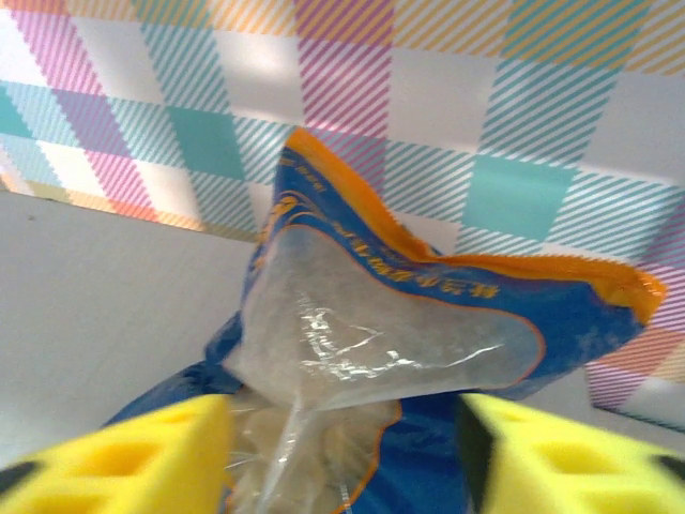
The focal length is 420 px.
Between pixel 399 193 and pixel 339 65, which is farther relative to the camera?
pixel 399 193

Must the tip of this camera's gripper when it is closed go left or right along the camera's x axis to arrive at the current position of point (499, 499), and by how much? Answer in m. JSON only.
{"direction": "right", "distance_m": 0.024}

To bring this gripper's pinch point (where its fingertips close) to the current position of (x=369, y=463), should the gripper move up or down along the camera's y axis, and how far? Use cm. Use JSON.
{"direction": "down", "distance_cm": 6.5}

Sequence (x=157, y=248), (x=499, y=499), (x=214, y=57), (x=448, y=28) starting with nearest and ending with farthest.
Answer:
(x=499, y=499) < (x=157, y=248) < (x=448, y=28) < (x=214, y=57)

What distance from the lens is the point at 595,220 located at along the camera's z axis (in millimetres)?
400

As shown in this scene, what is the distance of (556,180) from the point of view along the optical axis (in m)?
0.39

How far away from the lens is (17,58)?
0.51 metres

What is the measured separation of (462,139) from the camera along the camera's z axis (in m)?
0.39

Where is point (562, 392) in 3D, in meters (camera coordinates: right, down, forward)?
(0.120, 0.071, 0.222)

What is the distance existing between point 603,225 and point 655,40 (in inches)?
6.54

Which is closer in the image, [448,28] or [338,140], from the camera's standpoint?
[448,28]

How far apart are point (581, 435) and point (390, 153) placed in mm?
381

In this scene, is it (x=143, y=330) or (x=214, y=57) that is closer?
(x=143, y=330)

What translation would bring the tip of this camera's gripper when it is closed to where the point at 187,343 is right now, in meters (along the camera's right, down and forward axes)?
(-0.090, 0.015, 0.155)

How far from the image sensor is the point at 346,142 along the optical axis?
0.43 meters

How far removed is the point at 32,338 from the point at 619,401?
66.6cm

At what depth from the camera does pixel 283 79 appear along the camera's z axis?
40.8 cm

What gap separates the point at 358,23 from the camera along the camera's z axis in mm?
349

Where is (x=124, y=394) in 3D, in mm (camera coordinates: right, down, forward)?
(-115, 74, 226)

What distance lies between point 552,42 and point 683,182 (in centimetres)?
16.6

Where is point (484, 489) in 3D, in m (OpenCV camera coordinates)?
(0.026, 0.041, 0.073)

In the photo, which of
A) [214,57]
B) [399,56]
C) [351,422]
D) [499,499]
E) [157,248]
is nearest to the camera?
[499,499]

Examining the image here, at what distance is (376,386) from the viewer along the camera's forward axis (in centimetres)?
18.0

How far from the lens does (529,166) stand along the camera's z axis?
15.17 inches

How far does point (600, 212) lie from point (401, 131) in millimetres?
203

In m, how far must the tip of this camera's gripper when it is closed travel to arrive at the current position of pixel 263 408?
0.14

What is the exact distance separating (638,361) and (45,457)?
61.4 centimetres
